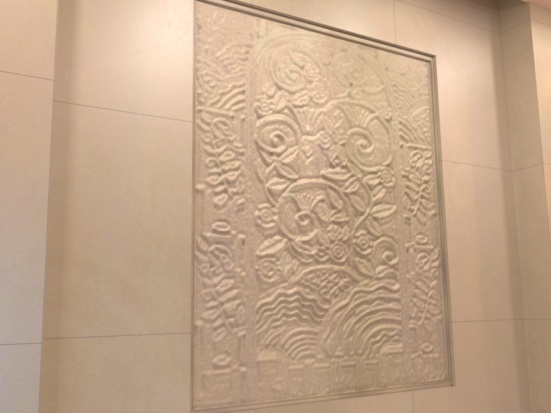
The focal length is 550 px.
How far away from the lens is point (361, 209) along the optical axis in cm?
202

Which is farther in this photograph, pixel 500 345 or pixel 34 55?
pixel 500 345

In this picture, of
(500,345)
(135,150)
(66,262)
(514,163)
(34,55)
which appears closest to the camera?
(34,55)

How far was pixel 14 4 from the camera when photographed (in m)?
1.35

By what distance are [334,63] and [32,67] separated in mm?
1105

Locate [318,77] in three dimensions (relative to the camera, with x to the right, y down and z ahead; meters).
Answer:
(0.16, -0.47, 2.02)

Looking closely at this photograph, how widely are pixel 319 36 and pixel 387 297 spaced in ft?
3.26

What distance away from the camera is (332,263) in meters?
1.93

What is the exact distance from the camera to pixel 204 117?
1.76 meters

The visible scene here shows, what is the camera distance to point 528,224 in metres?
2.35

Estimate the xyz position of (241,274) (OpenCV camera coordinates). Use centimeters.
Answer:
(-11, 22, 174)

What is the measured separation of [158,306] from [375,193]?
934mm

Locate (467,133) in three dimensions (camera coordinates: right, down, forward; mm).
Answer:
(805, -306, 2339)

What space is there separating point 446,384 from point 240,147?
1.19 metres

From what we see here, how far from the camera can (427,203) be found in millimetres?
2198

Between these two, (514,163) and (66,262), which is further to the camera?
(514,163)

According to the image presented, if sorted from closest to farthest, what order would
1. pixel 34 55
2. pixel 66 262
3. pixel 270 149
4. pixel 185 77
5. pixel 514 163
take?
pixel 34 55
pixel 66 262
pixel 185 77
pixel 270 149
pixel 514 163

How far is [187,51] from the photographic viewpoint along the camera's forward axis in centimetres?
174

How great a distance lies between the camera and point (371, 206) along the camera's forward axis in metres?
2.05

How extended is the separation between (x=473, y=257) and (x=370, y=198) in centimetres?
54

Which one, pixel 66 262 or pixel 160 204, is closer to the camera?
pixel 66 262

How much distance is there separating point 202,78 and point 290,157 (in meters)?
0.40

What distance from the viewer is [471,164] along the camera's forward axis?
2.32 metres
